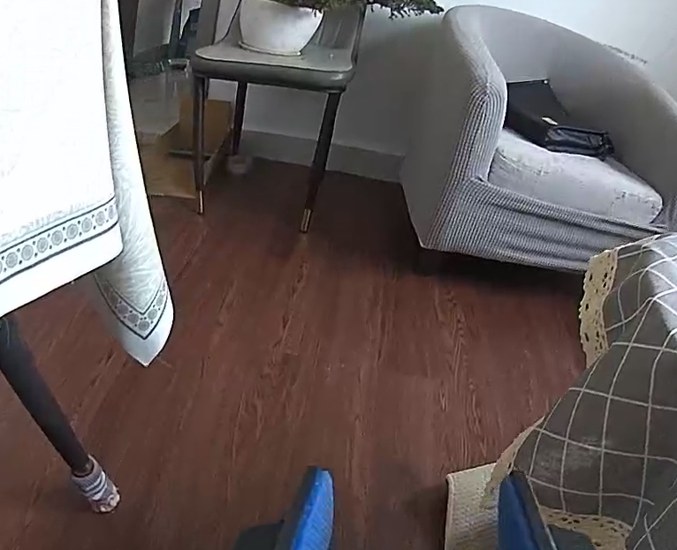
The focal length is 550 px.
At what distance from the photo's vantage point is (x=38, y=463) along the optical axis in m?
0.72

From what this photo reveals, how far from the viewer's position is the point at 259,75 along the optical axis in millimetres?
1257

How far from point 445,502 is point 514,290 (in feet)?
2.40

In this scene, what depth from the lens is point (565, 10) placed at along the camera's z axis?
1482 mm

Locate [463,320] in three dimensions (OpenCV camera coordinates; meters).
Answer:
(0.283, 0.102, 1.206)

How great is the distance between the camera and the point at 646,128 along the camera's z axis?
1260 mm

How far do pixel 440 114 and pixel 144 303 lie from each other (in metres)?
0.90

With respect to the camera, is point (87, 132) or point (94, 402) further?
point (94, 402)

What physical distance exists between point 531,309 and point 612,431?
101.8 cm

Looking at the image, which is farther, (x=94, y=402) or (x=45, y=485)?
(x=94, y=402)

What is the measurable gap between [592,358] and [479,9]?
1.28 metres

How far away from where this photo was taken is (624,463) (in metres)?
0.33

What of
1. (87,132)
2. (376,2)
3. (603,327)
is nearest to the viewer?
(87,132)

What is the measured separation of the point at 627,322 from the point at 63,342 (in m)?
0.96

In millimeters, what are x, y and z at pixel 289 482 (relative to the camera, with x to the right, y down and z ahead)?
(-80, 310, 778)

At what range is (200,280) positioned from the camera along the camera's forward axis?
119.8 centimetres

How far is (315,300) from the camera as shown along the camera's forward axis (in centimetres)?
118.9

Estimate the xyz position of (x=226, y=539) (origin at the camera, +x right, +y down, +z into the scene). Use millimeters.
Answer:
(-165, 358, 677)

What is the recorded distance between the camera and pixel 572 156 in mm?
1273

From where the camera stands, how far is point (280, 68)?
1251mm

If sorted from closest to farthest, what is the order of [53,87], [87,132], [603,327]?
[53,87] < [87,132] < [603,327]

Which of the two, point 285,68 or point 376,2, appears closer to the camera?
point 285,68

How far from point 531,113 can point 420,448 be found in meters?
0.93
